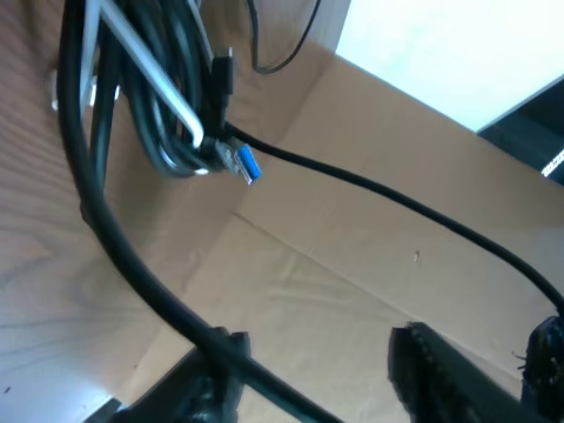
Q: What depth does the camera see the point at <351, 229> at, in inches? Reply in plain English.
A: The scene depth at the point at <351, 229> is 29.0 inches.
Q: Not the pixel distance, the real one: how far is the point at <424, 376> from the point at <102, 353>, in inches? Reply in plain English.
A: A straight line from the point at <424, 376> to the point at <102, 353> would be 21.3 inches long.
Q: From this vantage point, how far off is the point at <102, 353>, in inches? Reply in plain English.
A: The distance from the camera to the point at <102, 353> comes out to 20.2 inches.
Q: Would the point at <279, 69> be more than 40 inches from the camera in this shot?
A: nope
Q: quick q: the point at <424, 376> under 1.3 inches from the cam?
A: nope
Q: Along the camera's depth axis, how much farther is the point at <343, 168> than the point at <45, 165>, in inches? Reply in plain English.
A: The point at <343, 168> is more remote from the camera than the point at <45, 165> by 22.4 inches.
